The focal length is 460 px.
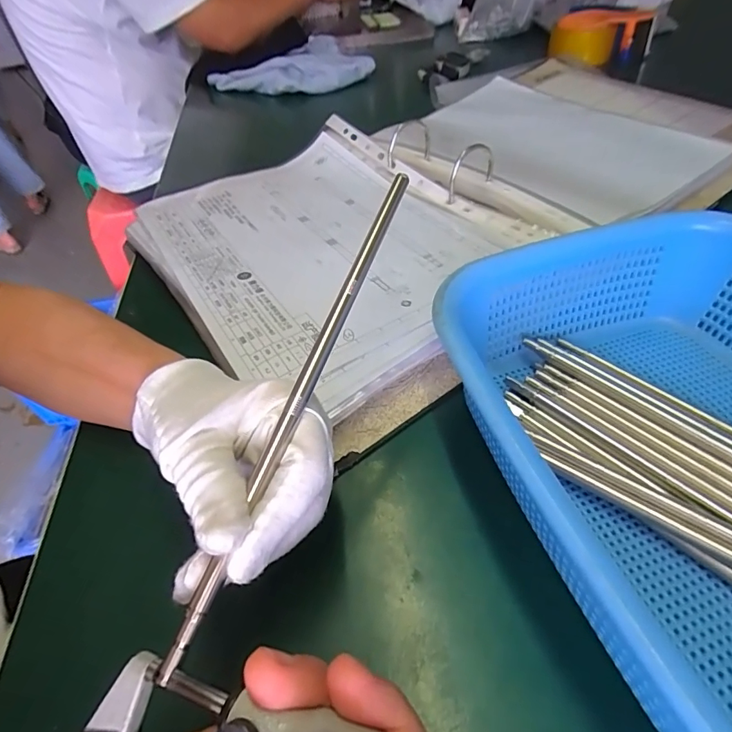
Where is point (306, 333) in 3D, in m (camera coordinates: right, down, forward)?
(-0.038, -0.021, 0.300)

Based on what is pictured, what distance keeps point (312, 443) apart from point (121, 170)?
1.07 m

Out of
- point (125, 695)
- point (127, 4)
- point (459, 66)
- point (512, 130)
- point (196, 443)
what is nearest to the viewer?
point (125, 695)

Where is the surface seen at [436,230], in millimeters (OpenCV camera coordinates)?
(58, -112, 378)

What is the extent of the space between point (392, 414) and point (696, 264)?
0.692 ft

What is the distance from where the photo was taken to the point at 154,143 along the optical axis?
0.98 m

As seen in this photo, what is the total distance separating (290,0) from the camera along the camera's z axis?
2.966ft

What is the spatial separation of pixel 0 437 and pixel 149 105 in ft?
3.01

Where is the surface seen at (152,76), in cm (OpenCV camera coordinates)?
(-41.7, -56.9, 92.8)

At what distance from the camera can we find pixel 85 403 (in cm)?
27.3

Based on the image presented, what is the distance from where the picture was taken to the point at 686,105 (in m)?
0.51

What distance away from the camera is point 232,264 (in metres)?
0.36

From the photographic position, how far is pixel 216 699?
13.8cm

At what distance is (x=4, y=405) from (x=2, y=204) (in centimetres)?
102.1

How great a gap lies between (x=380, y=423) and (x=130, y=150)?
99.6cm

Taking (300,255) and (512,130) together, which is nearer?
(300,255)

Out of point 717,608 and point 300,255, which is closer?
point 717,608

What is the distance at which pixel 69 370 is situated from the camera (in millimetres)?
267

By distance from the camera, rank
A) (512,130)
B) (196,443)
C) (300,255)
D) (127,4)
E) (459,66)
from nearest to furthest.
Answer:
(196,443) < (300,255) < (512,130) < (459,66) < (127,4)

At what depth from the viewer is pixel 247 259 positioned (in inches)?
14.43

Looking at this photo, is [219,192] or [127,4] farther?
[127,4]

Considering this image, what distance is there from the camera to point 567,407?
0.823 feet

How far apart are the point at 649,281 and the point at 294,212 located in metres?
0.29
